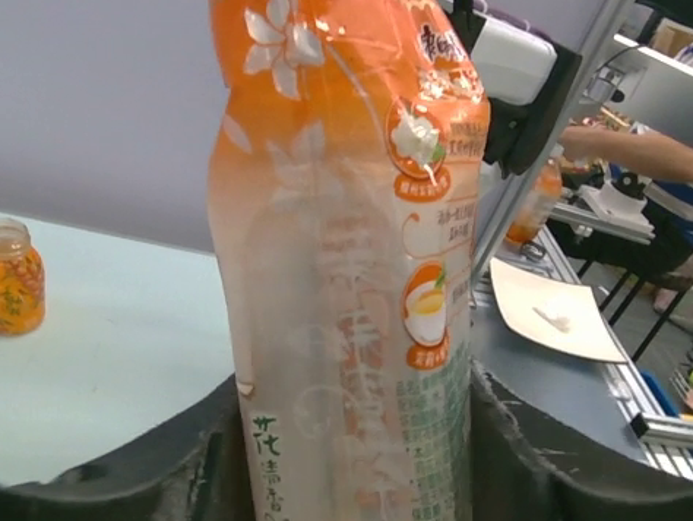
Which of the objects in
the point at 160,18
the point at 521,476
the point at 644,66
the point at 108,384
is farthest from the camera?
the point at 644,66

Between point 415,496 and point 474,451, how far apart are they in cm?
2.2

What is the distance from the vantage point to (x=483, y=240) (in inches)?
35.39

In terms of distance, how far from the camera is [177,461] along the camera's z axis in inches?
3.19

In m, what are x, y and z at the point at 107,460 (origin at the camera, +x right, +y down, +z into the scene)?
(-0.036, 0.030, 0.084)

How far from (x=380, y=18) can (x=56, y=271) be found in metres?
0.705

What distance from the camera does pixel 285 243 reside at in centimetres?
9.1

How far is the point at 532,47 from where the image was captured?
0.459m

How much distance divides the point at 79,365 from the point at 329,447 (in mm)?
577

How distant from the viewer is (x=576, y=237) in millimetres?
1494

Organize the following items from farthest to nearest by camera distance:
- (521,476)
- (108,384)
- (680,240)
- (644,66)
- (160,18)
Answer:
(680,240) > (644,66) > (160,18) > (108,384) > (521,476)

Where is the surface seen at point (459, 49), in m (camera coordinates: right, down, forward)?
(0.020, -0.038, 0.104)

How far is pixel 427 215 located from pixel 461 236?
12mm

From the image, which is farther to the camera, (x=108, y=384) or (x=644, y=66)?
(x=644, y=66)

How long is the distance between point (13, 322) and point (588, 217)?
3.988 feet

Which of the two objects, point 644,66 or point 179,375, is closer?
point 179,375

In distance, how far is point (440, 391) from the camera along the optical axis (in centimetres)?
9.7

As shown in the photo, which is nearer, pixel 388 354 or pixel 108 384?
pixel 388 354

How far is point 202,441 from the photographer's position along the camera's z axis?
0.091m

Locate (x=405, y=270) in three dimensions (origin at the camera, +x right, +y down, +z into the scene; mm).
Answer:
(10, 2, 91)

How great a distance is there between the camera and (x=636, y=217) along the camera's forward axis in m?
1.419

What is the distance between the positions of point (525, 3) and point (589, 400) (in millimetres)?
545

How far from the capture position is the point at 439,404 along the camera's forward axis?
0.097 m
